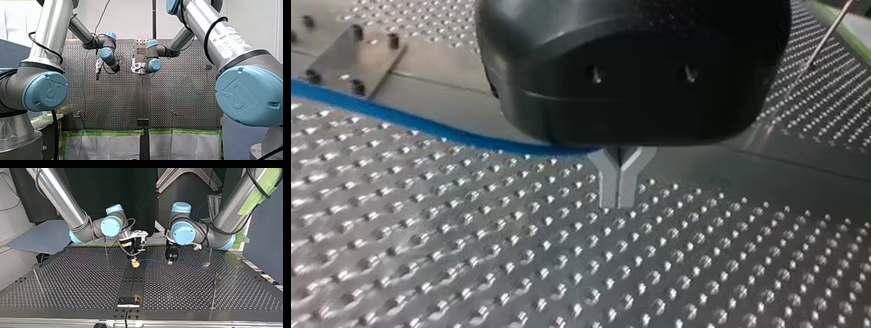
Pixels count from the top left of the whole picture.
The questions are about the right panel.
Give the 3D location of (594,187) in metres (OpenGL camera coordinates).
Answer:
(0.010, -0.017, -0.308)

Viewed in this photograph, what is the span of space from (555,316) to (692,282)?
9.3 cm

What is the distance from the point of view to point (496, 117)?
1.118ft

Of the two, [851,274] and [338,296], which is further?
[851,274]

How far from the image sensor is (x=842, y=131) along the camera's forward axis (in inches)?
19.34

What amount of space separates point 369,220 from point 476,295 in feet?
0.251

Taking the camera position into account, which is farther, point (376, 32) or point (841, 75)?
point (841, 75)

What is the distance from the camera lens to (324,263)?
0.213m

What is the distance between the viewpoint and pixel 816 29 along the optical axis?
2.587 feet

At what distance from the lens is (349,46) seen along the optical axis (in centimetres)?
35.3

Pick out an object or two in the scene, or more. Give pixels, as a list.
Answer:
- blue cable (426, 125)

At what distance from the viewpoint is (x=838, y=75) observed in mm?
631

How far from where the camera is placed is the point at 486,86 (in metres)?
0.369

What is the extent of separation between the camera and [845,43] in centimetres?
77.2

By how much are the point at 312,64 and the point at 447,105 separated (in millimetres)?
100

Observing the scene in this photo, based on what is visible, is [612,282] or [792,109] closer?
[612,282]

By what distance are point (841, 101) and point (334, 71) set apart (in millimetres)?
581

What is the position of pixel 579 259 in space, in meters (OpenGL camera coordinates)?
(-0.001, -0.058, -0.256)
